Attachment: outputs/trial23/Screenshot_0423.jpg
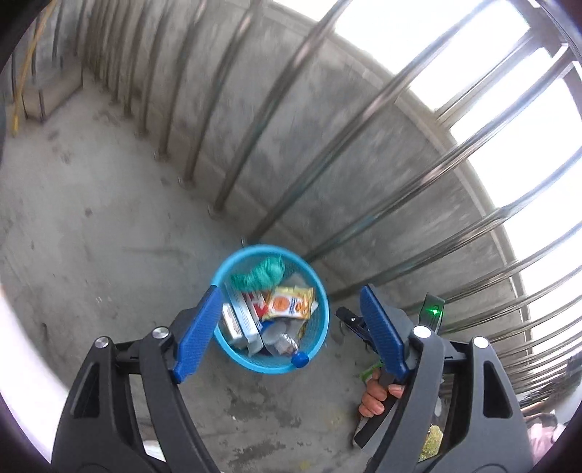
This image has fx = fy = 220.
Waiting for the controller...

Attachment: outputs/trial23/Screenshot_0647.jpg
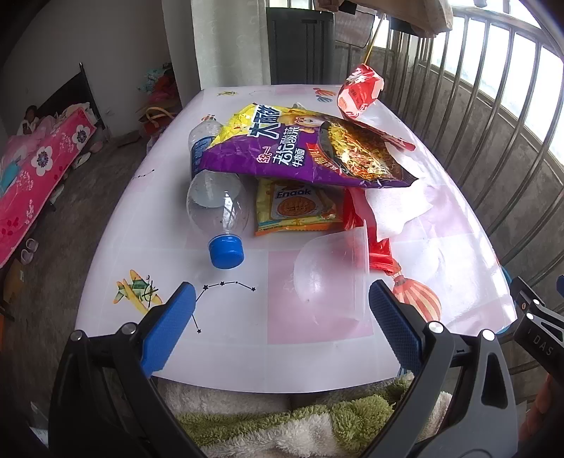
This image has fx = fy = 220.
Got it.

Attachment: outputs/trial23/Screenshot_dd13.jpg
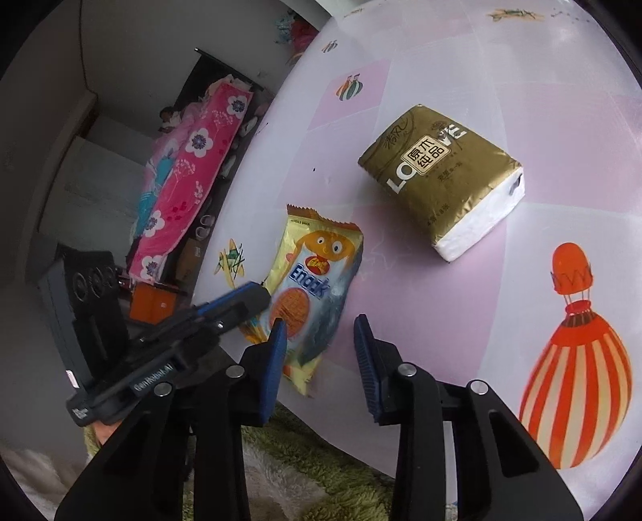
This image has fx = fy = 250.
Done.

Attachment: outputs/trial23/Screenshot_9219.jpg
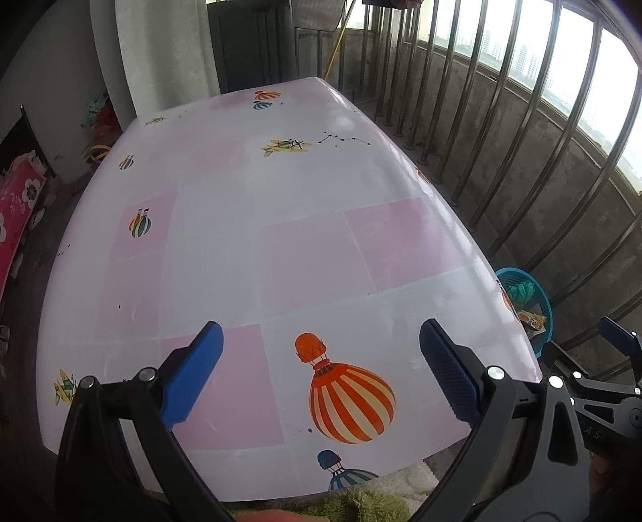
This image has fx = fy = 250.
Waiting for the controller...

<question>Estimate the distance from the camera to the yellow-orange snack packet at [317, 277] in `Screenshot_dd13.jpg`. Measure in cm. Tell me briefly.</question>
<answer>Maybe 15.7 cm.</answer>
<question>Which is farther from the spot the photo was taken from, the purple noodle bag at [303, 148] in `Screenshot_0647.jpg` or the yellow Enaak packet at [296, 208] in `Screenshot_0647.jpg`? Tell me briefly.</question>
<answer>Probably the yellow Enaak packet.</answer>
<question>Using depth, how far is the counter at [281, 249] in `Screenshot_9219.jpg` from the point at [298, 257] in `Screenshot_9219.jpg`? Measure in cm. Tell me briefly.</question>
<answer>It's about 1.9 cm.</answer>
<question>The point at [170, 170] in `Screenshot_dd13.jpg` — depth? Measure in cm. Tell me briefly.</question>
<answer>Looks like 173.1 cm.</answer>
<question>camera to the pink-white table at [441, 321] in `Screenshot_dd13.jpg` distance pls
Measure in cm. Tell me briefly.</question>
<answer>About 10.1 cm.</answer>
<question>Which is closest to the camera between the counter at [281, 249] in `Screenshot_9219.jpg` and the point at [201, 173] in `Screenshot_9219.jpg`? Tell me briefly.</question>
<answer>The counter at [281, 249] in `Screenshot_9219.jpg` is in front.</answer>
